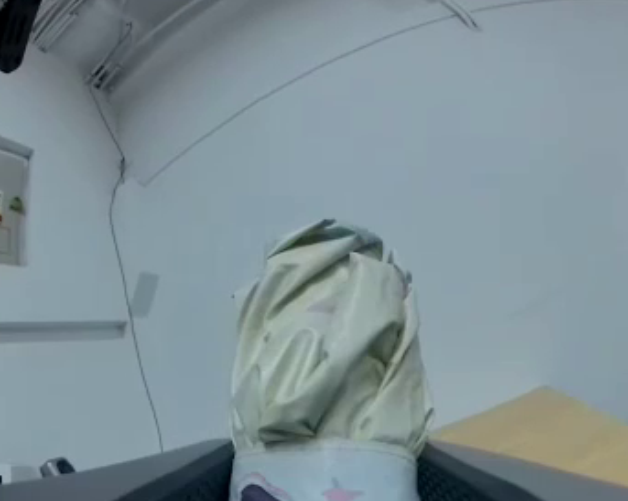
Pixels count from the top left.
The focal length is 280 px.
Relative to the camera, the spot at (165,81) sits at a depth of 1.347m.
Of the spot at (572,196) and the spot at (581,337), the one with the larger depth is the spot at (572,196).
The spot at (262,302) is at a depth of 0.095m.
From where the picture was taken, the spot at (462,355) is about 0.686m away.
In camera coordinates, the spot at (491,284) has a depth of 0.707m.
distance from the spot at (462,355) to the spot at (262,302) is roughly 0.789m
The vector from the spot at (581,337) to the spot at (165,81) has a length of 2.108m.
